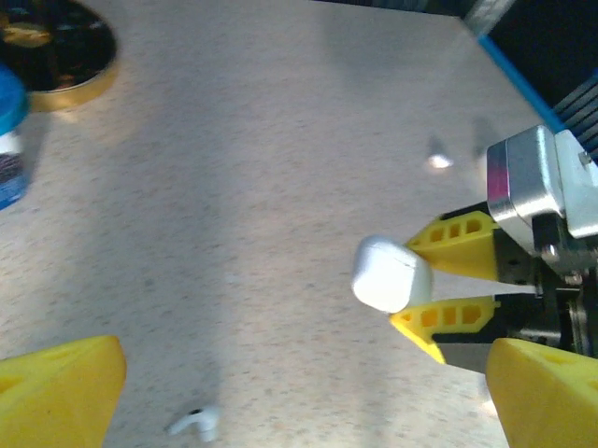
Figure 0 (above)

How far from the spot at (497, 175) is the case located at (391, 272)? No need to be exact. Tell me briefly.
Roughly 0.09 m.
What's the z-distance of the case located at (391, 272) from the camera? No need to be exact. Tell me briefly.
It's roughly 0.22 m from the lens.
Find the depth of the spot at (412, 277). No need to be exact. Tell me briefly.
Estimated at 0.22 m.
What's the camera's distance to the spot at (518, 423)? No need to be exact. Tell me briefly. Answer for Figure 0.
Somewhere near 0.08 m.
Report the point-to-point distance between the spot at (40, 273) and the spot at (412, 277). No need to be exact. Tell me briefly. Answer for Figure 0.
About 0.26 m, straight-line.
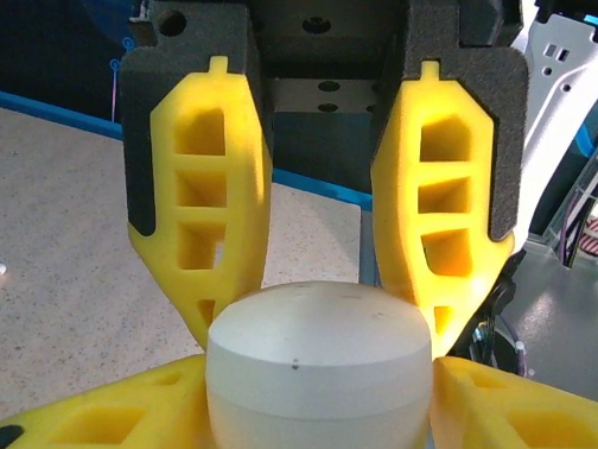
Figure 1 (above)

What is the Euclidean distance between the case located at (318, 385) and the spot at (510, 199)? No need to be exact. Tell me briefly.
Looks like 0.06 m.
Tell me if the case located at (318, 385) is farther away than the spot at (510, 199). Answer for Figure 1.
No.
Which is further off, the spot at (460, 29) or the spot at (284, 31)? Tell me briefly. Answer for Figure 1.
I think the spot at (284, 31).
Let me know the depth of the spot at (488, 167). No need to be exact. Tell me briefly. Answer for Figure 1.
It's 0.09 m away.
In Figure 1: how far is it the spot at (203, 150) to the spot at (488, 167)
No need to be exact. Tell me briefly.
Roughly 0.06 m.
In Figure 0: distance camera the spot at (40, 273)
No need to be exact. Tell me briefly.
The depth is 0.26 m.
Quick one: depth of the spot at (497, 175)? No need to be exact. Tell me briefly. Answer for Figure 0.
Close to 0.15 m.
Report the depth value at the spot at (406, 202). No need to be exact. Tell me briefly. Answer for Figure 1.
0.09 m from the camera.
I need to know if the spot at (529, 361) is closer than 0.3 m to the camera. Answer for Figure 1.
No.
